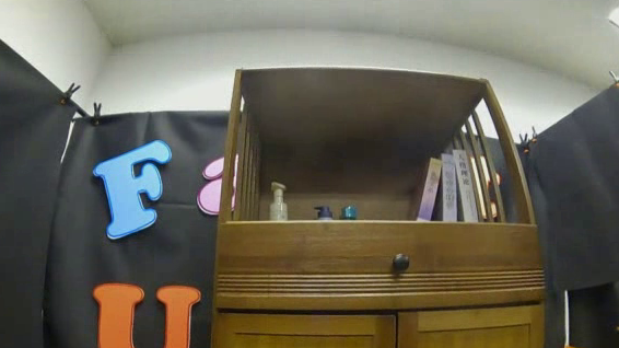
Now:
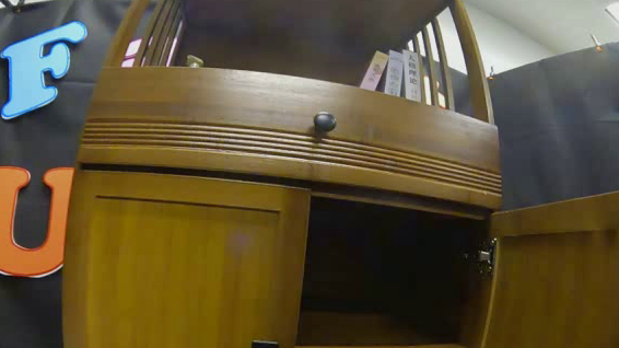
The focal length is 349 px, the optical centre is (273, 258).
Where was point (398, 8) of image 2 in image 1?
[442, 111]
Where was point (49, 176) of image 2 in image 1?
[162, 294]
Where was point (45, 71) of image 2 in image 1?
[141, 193]
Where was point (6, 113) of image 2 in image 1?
[111, 233]
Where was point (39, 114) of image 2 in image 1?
[143, 235]
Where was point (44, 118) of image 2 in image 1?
[148, 238]
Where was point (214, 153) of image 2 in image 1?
[322, 297]
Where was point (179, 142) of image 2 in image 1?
[295, 290]
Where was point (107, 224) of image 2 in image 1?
out of view
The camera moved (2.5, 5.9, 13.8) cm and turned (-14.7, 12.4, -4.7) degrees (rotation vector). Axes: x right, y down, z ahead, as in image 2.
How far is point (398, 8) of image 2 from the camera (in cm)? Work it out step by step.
In image 1: (442, 111)
Lens distortion: too large to triangulate
Depth by eye ≈ 52.0 cm
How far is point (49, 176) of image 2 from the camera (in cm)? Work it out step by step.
In image 1: (162, 294)
Lens distortion: too large to triangulate
Depth by eye ≈ 64.3 cm
